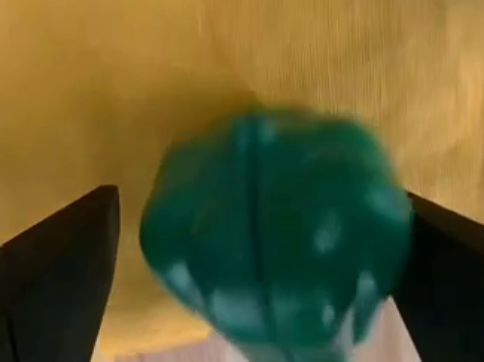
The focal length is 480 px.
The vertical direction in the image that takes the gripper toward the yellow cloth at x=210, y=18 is up.
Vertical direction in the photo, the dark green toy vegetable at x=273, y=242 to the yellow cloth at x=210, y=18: up.
